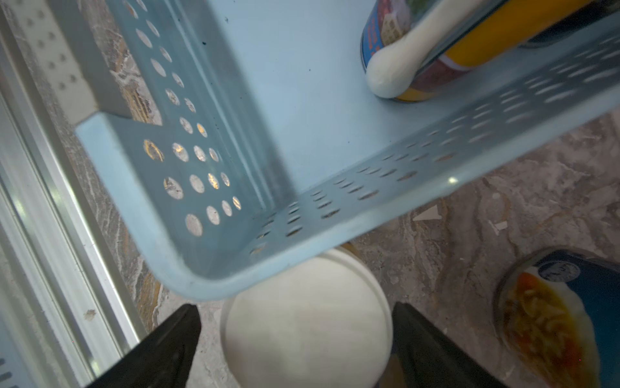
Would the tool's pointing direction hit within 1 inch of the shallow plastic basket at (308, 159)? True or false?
False
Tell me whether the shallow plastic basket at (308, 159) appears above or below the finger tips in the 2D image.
The shallow plastic basket at (308, 159) appears above the finger tips in the 2D image.
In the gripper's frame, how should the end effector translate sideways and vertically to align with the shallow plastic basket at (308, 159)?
Go 0.5 centimeters right and 4.1 centimeters up.
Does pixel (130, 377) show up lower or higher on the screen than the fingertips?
Pixel (130, 377) is lower in the image.
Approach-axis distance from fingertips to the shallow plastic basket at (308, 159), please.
7.7 centimeters ahead.
